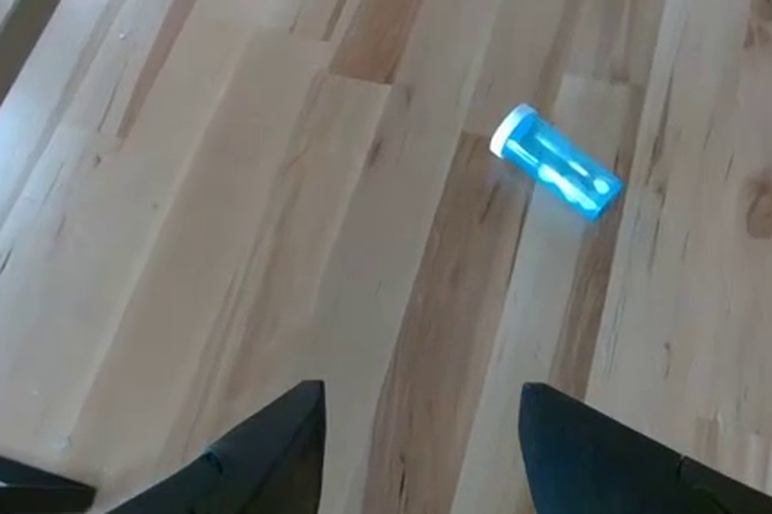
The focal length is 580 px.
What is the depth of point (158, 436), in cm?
26.8
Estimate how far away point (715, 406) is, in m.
0.252
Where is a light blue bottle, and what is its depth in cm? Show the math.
Location: (529, 143)
Edge pixels: (502, 122), (606, 206)
Apparent span = √((606 − 502)² + (206 − 122)²) = 134 px
Real span ≈ 6.4 cm
Distance = focal length × real span ÷ apparent span = 580 × 6.4 ÷ 134 = 27.7 cm
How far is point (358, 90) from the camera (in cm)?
31.9
